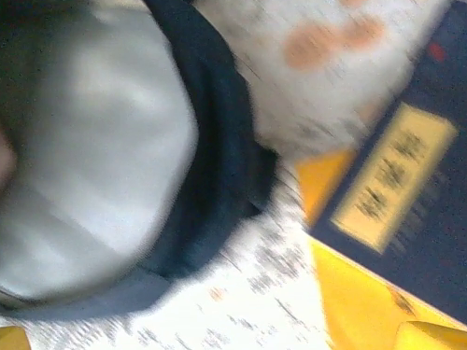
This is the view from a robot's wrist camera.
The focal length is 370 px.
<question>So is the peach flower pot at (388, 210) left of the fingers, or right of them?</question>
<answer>peach flower pot not found</answer>
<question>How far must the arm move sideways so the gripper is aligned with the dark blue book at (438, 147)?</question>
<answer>right: 14 centimetres</answer>
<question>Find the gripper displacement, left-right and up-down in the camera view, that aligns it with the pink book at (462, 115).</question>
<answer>not in this picture</answer>
